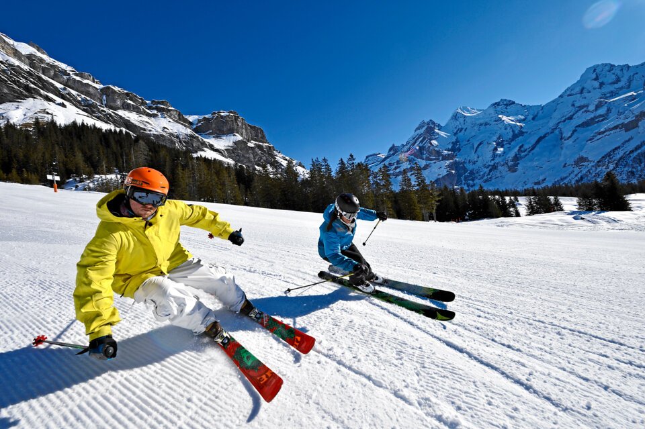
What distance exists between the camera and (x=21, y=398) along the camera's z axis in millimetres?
1741

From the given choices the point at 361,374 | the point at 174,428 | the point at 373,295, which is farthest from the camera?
the point at 373,295

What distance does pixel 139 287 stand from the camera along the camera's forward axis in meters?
2.51

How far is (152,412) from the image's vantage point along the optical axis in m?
1.69

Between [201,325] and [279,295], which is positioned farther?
[279,295]

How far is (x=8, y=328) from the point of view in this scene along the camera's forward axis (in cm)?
256

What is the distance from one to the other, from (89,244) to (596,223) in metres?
26.3

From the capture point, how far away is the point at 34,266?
4.33 meters

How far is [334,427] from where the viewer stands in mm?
1599

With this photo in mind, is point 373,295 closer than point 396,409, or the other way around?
point 396,409

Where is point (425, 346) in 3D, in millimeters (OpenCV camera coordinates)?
(957, 1222, 2428)

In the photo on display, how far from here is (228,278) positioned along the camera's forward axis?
3057mm

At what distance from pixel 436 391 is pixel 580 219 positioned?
2584cm

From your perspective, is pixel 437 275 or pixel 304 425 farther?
pixel 437 275

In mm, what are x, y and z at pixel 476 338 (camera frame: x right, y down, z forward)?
(1489, 1201, 2527)

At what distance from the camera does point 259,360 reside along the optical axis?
2.19 metres

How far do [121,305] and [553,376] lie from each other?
4.30 meters

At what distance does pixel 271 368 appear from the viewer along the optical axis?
2160 mm

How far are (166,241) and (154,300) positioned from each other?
0.71m

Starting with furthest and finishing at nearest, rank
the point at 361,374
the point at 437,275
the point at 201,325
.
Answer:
the point at 437,275
the point at 201,325
the point at 361,374

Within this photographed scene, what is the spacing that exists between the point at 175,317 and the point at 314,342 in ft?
4.23

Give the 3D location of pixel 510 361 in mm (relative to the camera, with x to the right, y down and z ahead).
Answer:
(1568, 1225, 2178)

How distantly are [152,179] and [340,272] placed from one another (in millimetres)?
3105
